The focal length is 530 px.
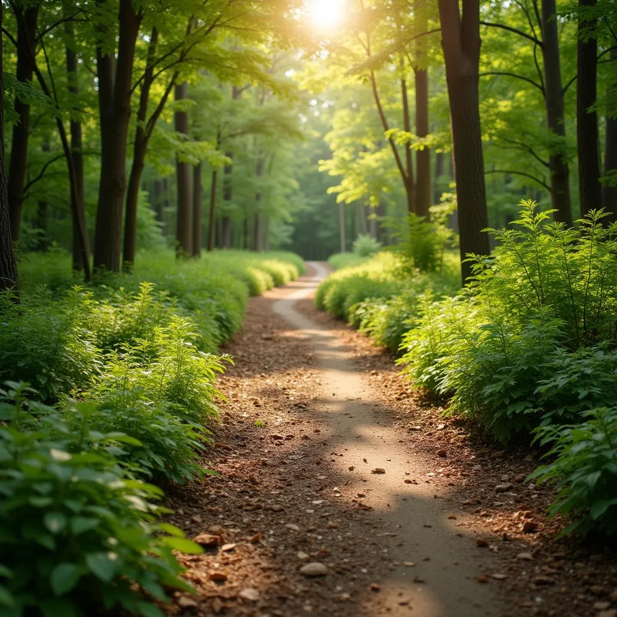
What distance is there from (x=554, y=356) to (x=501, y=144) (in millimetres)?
9044

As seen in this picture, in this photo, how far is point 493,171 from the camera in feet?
37.4

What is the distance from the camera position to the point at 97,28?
10367 mm

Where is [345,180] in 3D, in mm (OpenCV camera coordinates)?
(1288, -4449, 18375)

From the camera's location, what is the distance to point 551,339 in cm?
541

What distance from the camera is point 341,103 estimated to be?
28.1 m

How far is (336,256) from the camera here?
49.6 meters

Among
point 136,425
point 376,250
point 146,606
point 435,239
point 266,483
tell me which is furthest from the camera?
point 376,250

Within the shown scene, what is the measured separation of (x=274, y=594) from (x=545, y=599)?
155 cm

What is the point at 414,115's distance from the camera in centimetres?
2644

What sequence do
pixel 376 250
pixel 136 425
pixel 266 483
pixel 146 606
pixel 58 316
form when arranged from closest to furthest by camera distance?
pixel 146 606 < pixel 136 425 < pixel 266 483 < pixel 58 316 < pixel 376 250

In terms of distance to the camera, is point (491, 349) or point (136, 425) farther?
point (491, 349)

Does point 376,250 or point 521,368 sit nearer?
point 521,368

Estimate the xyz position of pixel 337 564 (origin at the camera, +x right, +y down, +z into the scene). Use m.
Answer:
(0.19, 1.67, 3.45)

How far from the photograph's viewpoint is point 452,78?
329 inches

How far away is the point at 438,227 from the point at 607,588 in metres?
12.3

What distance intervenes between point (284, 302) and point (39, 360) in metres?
15.2

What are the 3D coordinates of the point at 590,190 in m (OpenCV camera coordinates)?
(4.40, -1.85, 8.25)

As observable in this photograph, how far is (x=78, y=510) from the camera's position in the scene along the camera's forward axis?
235 centimetres

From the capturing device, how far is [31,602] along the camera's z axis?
219cm

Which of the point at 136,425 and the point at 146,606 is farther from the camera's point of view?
the point at 136,425

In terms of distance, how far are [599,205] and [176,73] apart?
862cm

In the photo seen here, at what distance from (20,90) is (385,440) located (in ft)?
22.4
